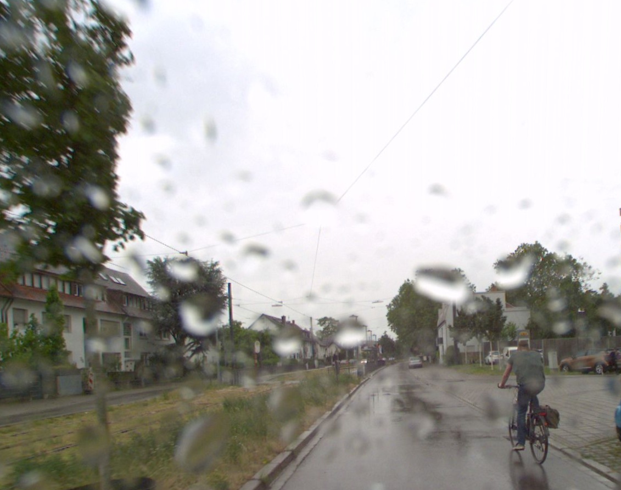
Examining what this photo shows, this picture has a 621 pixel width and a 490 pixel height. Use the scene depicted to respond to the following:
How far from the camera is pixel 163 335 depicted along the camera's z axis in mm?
59460

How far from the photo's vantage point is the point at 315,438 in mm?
9816

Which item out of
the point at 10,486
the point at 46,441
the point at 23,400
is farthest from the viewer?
the point at 23,400

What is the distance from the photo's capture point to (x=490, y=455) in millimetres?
7247

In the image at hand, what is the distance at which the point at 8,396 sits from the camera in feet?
95.4

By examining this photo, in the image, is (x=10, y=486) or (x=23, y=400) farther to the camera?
(x=23, y=400)

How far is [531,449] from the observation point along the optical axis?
6743 millimetres

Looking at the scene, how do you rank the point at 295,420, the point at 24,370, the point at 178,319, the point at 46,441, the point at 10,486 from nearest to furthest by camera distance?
the point at 10,486 < the point at 295,420 < the point at 46,441 < the point at 24,370 < the point at 178,319

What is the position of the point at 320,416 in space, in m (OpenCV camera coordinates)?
(0.26, 4.17, 12.66)

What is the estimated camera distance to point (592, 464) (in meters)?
6.19

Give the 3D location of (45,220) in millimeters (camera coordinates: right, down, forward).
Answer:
(-2401, -162, 5447)

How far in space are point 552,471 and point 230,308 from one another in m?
52.5

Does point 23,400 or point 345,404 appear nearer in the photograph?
point 345,404

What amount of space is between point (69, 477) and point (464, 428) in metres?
7.12

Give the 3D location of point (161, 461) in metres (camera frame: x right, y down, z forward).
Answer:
(-2.04, 2.98, 7.27)

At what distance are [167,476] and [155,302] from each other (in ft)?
160

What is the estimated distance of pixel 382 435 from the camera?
9.50 metres

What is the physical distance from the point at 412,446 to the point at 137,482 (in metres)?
4.62

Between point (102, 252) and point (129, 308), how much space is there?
50.8 metres

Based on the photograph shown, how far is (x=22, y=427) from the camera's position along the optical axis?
15.6 meters

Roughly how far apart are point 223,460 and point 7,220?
370 cm

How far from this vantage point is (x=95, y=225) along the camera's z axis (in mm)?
5199

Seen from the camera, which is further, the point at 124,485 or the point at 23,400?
the point at 23,400
